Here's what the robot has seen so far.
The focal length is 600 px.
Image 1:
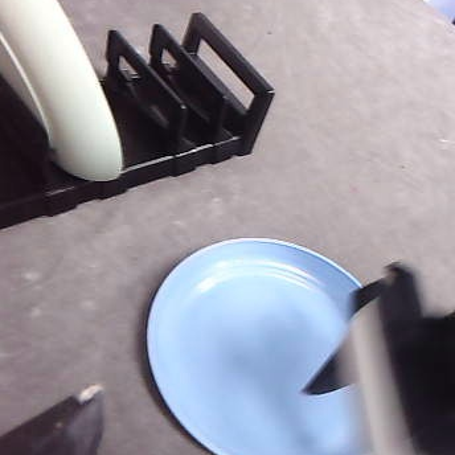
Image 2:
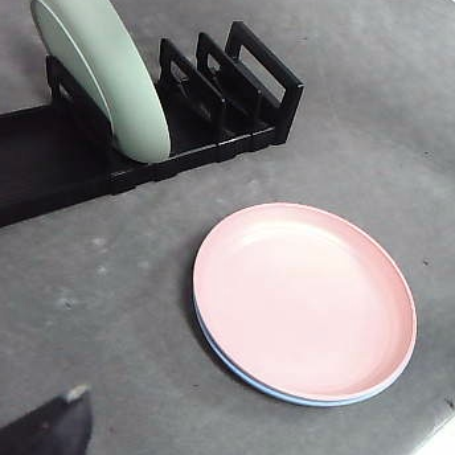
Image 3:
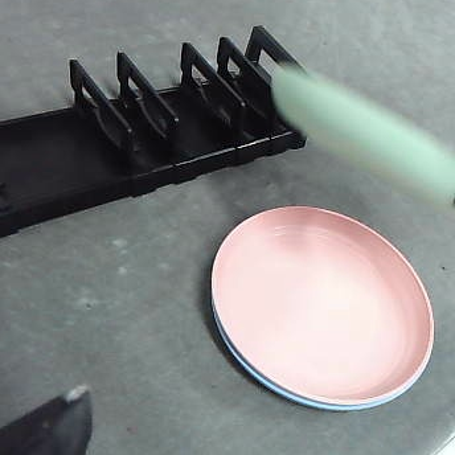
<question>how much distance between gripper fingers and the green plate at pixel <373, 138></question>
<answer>approx 14.0 in</answer>
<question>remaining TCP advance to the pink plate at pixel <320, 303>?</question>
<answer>Looks like 15.3 in.</answer>
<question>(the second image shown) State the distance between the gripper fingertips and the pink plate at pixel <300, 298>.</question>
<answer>Approximately 16.6 in.</answer>
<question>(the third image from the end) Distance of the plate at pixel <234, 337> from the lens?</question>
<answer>Maybe 18.2 in.</answer>
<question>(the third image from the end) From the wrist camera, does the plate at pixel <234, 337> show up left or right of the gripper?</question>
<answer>Left, I think.</answer>
